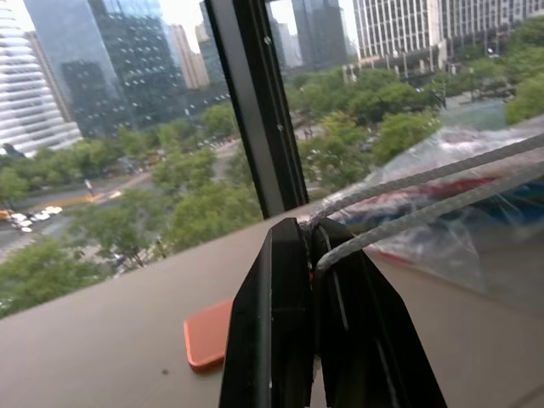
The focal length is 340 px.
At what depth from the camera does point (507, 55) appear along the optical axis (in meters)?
1.00

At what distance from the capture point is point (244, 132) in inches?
36.09

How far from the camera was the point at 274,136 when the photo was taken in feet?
2.85

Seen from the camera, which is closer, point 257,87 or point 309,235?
point 309,235

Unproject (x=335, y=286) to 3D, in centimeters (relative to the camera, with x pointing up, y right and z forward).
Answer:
(-1.6, 1.3, 6.6)

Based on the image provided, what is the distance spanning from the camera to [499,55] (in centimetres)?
99.9

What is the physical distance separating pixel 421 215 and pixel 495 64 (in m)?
1.21

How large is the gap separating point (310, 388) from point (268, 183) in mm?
888

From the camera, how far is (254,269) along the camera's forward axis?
7.3cm

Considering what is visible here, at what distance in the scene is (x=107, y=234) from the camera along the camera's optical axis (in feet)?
2.98

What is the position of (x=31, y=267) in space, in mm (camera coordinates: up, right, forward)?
(-162, -633, 875)

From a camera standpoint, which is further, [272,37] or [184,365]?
[272,37]

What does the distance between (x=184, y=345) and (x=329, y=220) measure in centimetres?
25.1

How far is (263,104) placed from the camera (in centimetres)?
83.6

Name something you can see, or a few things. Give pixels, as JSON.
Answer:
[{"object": "cord", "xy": [424, 177]}]

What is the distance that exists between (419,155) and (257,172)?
1.903 ft

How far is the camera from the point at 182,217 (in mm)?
961
